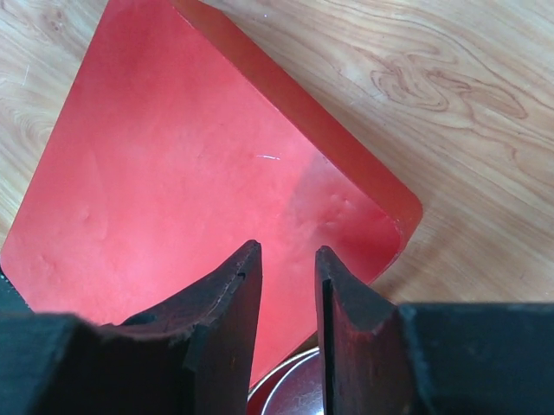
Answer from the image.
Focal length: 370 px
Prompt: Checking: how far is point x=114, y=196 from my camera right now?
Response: It's about 22.8 centimetres away.

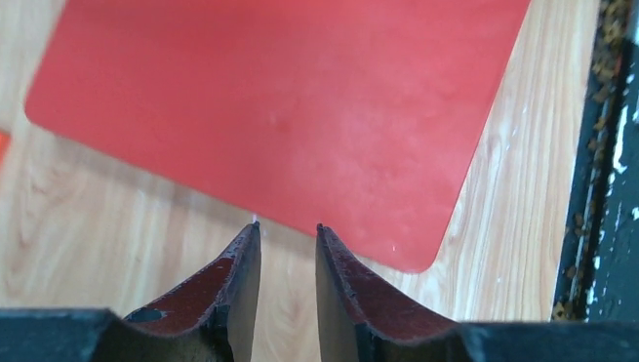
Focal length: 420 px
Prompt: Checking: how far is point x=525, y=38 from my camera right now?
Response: It's about 30.4 centimetres away.

